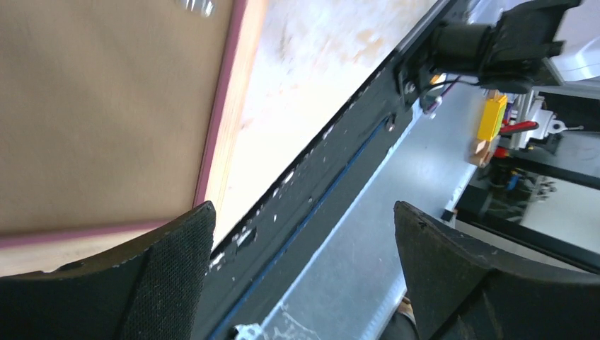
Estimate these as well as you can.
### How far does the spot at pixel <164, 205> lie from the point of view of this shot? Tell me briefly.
7.8 inches, roughly.

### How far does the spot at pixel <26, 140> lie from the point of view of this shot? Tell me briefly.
5.3 inches, roughly.

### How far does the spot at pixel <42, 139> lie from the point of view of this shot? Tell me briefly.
5.5 inches, roughly.

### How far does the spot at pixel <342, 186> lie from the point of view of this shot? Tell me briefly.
14.0 inches, roughly.

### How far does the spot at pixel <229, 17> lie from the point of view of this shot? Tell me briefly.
7.4 inches, roughly.

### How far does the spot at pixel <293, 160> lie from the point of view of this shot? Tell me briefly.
11.0 inches, roughly.

